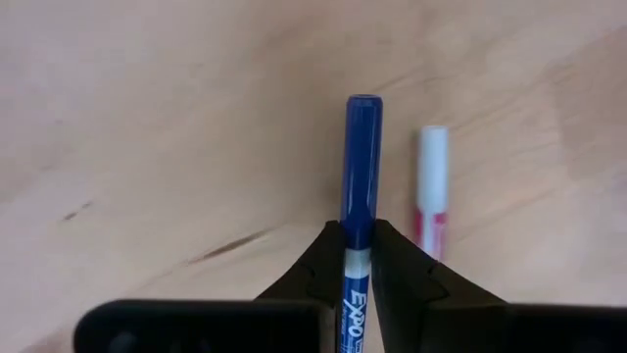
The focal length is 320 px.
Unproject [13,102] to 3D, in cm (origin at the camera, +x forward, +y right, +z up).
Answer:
(8.9, -8.6, 2.2)

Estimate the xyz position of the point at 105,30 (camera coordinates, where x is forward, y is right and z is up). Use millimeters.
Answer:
(86, -58, 41)

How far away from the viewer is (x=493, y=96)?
107 mm

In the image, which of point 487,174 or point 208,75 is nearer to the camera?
point 208,75

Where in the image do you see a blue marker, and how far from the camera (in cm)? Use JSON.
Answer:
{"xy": [361, 161], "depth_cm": 9.2}

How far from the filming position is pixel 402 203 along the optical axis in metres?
0.117

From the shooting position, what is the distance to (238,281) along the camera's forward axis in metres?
0.119

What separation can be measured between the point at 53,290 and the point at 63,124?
0.060 m

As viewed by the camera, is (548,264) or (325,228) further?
(548,264)

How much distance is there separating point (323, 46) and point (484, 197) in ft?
0.267

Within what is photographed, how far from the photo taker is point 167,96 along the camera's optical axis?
0.094m

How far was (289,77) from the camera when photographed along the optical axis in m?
0.097

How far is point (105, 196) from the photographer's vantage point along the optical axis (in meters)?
0.101

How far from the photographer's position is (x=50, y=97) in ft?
0.295

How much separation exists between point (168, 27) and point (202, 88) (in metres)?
0.018

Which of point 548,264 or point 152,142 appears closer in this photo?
point 152,142

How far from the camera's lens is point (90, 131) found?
94 mm
